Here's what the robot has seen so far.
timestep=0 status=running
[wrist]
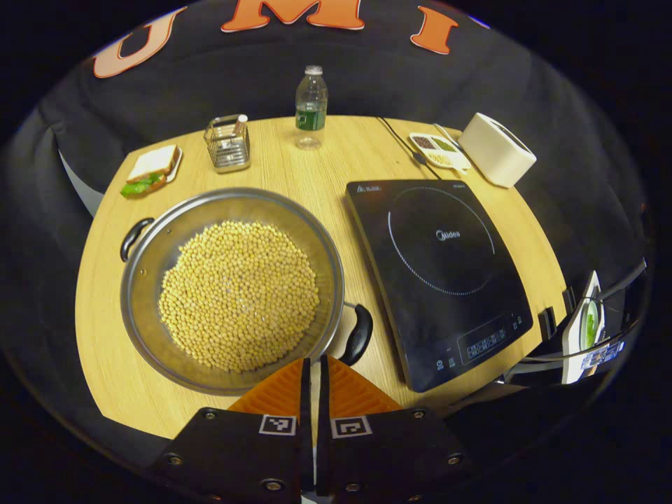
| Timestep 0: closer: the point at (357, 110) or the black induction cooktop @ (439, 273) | black induction cooktop @ (439, 273) |
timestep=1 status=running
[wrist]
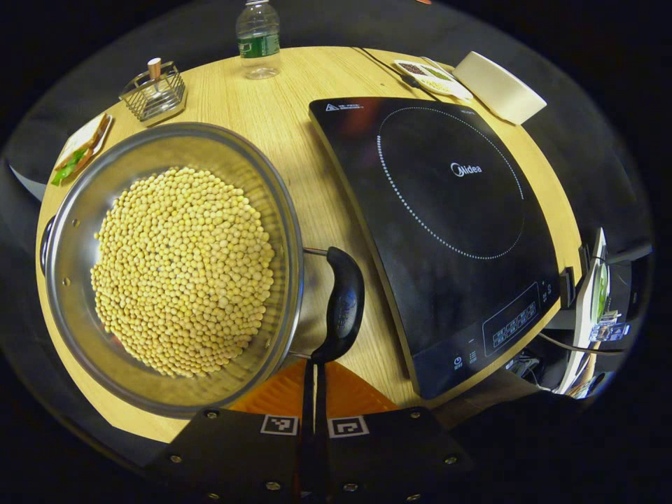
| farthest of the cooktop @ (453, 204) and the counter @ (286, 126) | counter |
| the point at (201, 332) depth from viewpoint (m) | 0.15 |
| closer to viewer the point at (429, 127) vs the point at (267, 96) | point at (429, 127) |
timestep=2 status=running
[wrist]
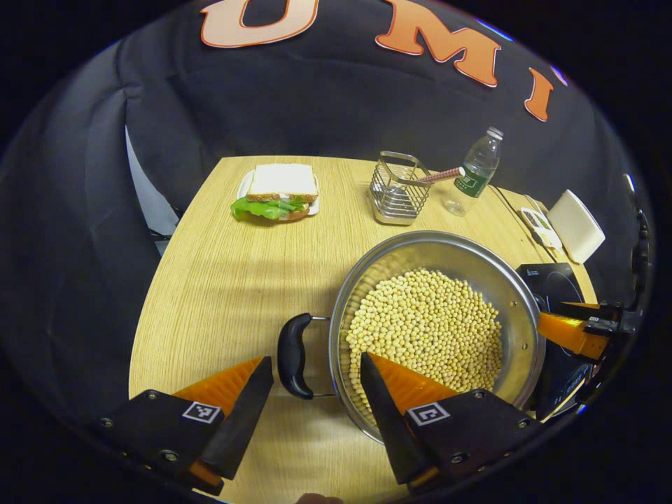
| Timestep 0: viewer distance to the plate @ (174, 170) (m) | 0.32 |
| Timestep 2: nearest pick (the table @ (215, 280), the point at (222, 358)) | point at (222, 358) |
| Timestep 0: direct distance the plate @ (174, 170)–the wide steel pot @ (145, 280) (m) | 0.28 |
